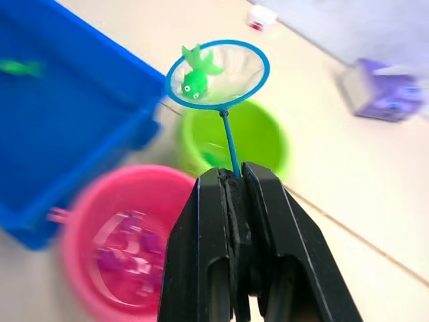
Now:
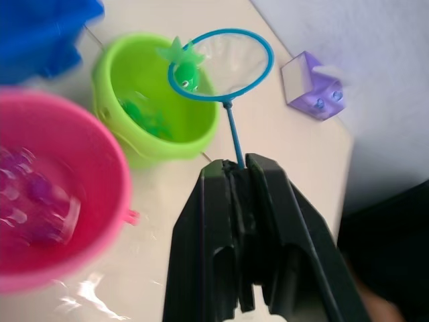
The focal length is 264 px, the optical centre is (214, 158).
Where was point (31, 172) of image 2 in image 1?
[141, 229]
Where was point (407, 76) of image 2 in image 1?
out of view
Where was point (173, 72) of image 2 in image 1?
moved
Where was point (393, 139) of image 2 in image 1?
out of view
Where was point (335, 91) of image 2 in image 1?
[406, 88]
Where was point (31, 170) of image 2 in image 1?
[140, 228]
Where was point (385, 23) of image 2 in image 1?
out of view
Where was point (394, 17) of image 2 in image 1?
out of view
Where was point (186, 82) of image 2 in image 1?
moved
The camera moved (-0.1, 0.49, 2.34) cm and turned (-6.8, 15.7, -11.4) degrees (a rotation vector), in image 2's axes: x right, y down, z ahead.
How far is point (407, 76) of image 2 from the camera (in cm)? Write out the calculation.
Match in image 1: out of view, so can't triangulate
Estimated depth ~ 56.9 cm
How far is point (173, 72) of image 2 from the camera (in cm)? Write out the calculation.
Match in image 1: it moved, so can't triangulate
Estimated depth ~ 20.2 cm
